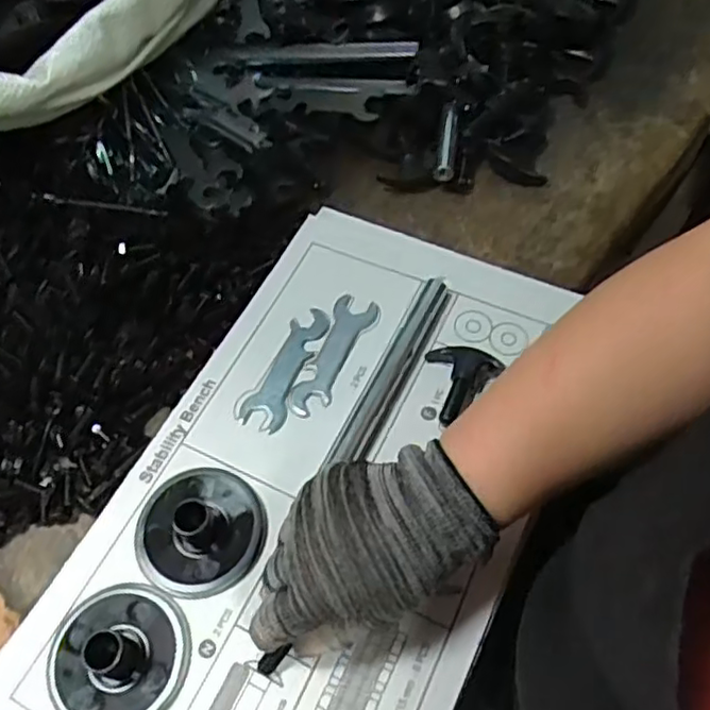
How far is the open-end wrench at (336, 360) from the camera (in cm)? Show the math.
Edge pixels: (351, 296), (293, 413)
Actual size across the line of sight: about 8.5 cm
Apparent size = sqrt((351 - 293)^2 + (413 - 296)^2) = 131 px
Focal length: about 680 px
Depth = focal length * actual size / apparent size = 680 * 8.5 / 131 = 44.1 cm
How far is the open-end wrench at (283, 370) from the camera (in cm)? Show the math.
Edge pixels: (315, 308), (242, 423)
Actual size across the line of sight: about 8.8 cm
Apparent size = sqrt((315 - 242)^2 + (423 - 308)^2) = 136 px
Depth = focal length * actual size / apparent size = 680 * 8.8 / 136 = 44.0 cm
